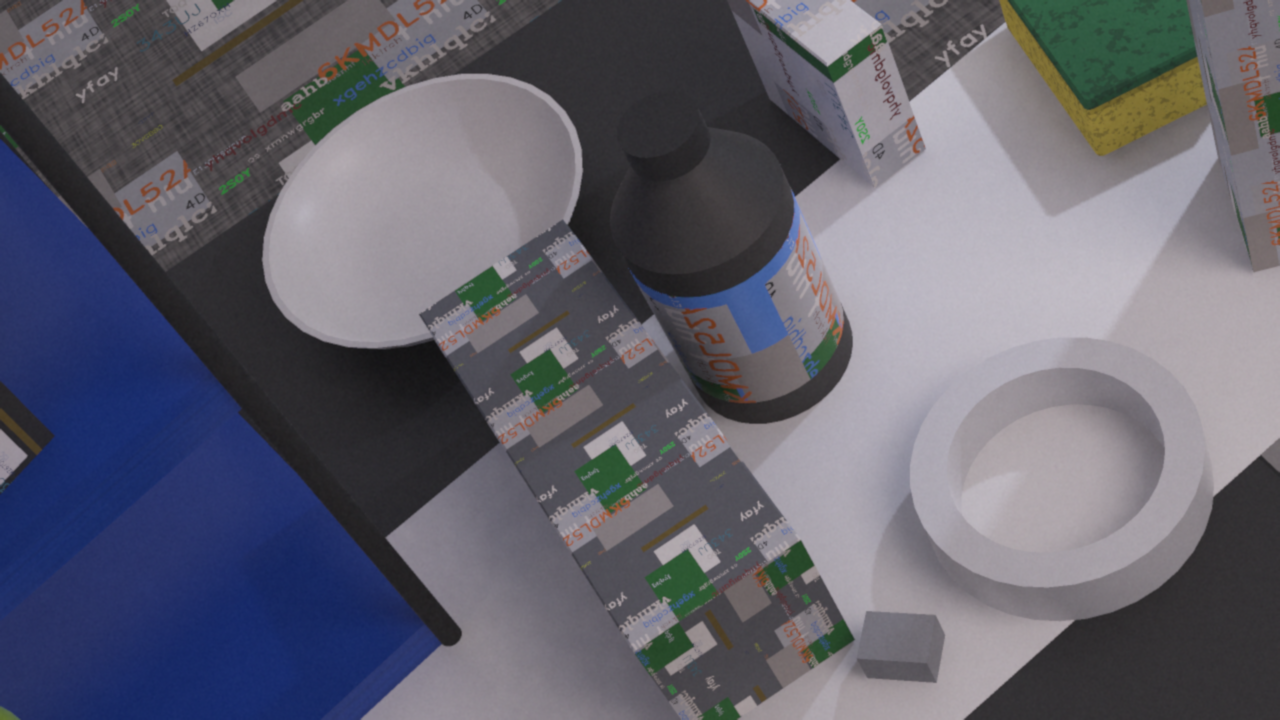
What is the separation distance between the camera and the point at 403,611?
82.5 cm

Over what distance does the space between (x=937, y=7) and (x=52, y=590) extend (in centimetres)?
131.5

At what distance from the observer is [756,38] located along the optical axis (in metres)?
0.891

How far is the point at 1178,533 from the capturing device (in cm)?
73.2

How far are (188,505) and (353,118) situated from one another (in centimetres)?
19.6

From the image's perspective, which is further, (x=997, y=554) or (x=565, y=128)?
(x=565, y=128)

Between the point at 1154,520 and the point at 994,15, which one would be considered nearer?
the point at 1154,520

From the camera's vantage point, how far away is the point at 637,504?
74.7 centimetres

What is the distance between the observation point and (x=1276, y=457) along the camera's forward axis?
1.638 m

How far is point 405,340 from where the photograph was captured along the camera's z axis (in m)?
0.887

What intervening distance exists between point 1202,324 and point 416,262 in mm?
339

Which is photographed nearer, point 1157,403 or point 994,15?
point 1157,403

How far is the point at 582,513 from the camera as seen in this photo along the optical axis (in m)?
0.752

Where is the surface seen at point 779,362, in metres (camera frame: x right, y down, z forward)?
(0.052, 0.001, 0.811)

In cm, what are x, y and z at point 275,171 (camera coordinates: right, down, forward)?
(-36.8, -19.0, 220.1)

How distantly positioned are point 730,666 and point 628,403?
0.100 m

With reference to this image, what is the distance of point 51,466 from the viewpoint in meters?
0.697
